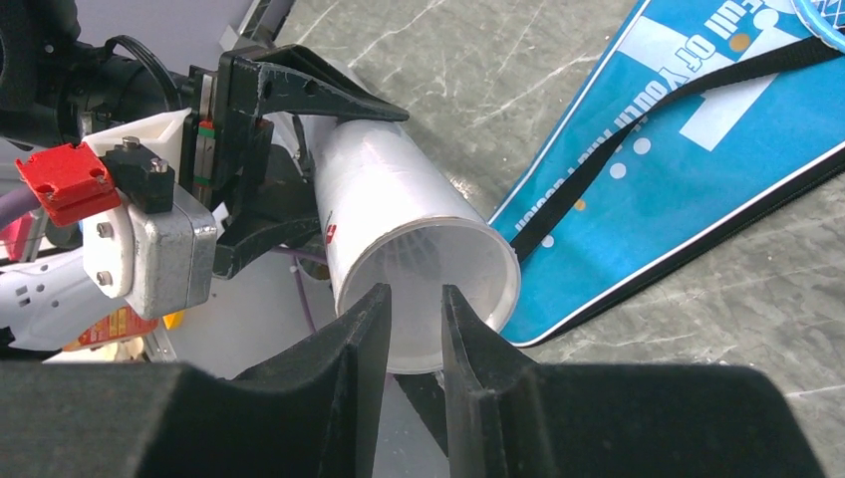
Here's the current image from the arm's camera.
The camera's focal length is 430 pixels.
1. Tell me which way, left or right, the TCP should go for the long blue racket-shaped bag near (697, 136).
Right.
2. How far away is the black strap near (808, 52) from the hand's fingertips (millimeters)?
~302 millimeters.
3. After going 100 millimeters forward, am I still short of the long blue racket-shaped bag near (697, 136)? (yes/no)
Yes.
